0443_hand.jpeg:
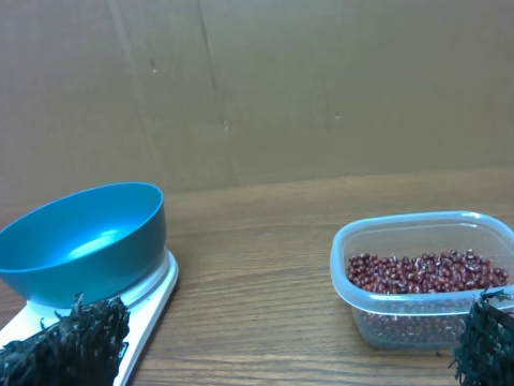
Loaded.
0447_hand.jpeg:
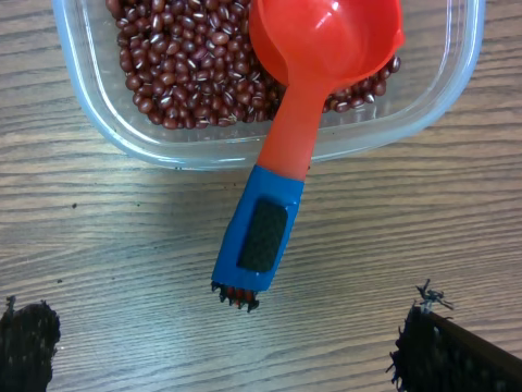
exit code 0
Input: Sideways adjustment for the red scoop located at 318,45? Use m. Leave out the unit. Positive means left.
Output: -0.033
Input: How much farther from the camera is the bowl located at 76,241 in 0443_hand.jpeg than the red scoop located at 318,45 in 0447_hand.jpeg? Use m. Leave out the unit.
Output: 0.274
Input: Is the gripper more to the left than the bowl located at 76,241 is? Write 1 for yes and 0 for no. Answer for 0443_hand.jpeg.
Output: 0
